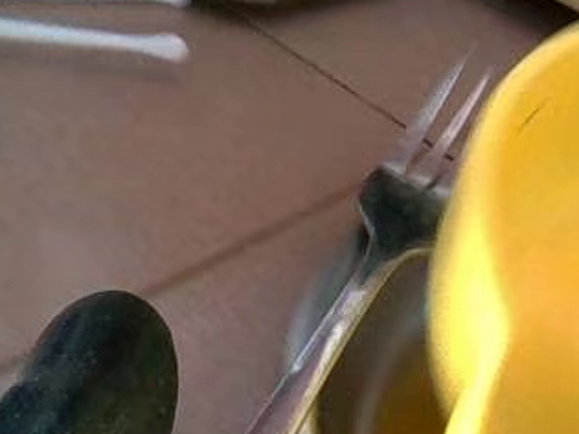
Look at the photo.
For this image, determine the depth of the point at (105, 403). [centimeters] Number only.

7.6

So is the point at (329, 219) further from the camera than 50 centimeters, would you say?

no

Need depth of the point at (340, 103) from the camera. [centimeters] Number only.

24.1

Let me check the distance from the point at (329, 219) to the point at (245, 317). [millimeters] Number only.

42

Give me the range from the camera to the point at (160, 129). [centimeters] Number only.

21.7

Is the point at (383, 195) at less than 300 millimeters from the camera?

yes

